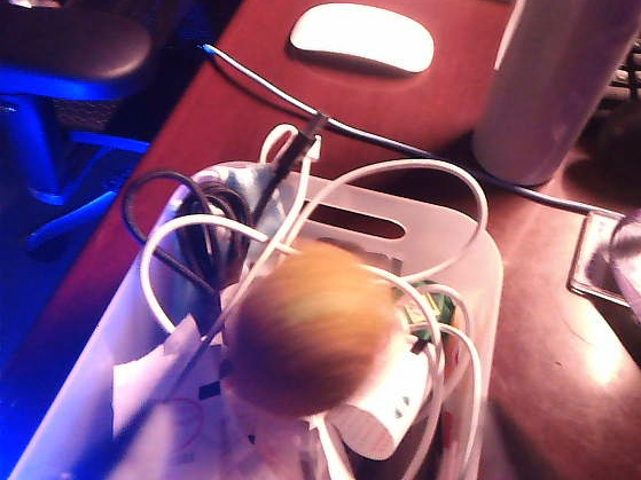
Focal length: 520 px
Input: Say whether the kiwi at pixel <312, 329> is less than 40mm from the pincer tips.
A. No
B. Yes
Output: A.
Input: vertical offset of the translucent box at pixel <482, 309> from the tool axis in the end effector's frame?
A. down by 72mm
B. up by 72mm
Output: A.
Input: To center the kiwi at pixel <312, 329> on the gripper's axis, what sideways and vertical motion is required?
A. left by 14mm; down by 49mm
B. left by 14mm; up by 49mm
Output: A.
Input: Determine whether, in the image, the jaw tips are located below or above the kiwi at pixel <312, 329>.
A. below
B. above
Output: A.
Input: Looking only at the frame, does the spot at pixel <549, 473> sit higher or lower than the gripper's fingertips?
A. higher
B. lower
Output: B.
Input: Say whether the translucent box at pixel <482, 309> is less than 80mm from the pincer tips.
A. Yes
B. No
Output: B.
